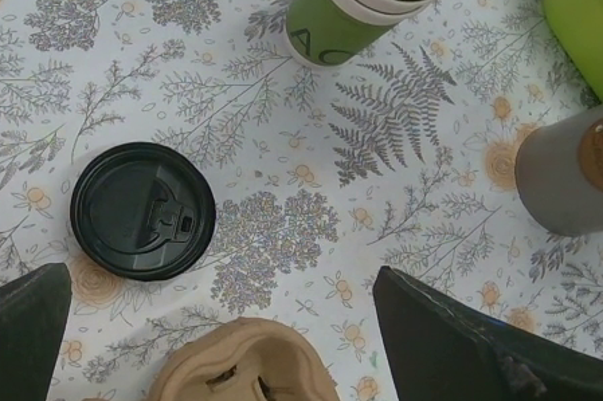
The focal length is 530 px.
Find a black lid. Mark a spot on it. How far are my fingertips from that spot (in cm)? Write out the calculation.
Where the fingertips would meet: at (222, 279), depth ~ 14.9 cm
Black lid: at (144, 213), depth ~ 36.3 cm
Forward = object depth - fingertip depth = 36.3 - 14.9 = 21.4 cm
Right of the fingertips ~ -5.6 cm
Down from the fingertips ~ -1.9 cm
Distance = sqrt(forward**2 + right**2 + down**2) = sqrt(21.4**2 + (-5.6)**2 + (-1.9)**2) = 22.2 cm
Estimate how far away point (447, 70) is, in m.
0.47
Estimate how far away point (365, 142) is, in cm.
44.2
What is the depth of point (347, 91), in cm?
44.6
